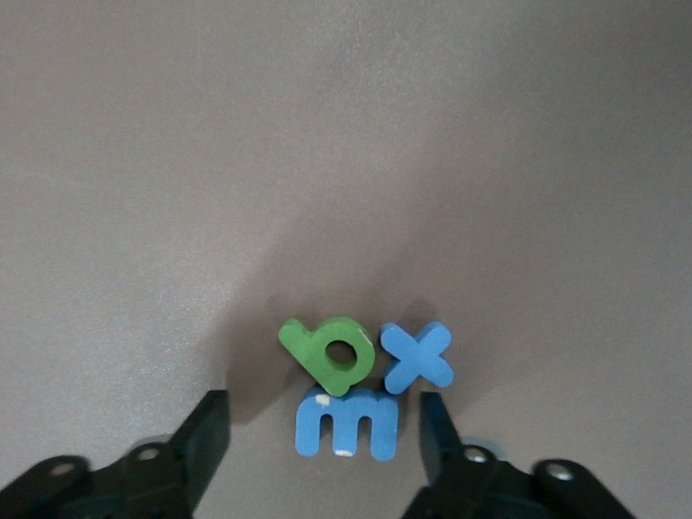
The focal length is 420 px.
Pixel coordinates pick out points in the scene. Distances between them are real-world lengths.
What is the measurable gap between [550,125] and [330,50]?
0.258 feet

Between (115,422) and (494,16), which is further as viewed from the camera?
(115,422)

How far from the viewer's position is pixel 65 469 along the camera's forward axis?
101 mm

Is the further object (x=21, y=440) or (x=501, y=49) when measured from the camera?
(x=21, y=440)

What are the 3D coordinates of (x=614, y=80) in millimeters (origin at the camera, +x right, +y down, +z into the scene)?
(89, -61, 139)

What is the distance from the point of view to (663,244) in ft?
0.479

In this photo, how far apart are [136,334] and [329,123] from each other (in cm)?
10.3

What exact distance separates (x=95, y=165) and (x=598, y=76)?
0.174 meters

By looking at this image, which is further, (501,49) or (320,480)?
(320,480)

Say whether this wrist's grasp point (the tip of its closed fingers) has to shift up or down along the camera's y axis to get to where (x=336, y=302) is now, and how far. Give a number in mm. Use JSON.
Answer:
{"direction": "up", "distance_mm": 49}

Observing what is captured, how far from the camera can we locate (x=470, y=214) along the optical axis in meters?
0.146

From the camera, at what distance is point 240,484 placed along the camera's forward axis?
16.1cm

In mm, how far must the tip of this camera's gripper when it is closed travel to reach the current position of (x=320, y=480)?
21

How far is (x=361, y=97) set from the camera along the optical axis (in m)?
0.141

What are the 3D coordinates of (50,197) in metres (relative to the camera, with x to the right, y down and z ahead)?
(-0.106, -0.024, 0.147)

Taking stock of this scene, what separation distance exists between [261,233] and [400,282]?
52 mm

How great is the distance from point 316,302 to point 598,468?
12.4 cm

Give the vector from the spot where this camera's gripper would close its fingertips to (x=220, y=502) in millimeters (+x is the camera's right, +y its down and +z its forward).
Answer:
(-40, 31, -2)

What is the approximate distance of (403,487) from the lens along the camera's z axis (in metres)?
0.160

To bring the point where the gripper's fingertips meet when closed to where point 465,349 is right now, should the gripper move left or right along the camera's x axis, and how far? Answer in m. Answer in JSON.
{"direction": "right", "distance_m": 0.053}

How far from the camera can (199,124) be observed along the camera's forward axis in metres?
0.143

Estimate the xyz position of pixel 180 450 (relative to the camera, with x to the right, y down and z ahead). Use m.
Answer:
(-0.048, 0.053, 0.118)

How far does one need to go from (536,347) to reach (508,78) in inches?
3.72

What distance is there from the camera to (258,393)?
0.511 ft

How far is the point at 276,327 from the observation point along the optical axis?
152 millimetres
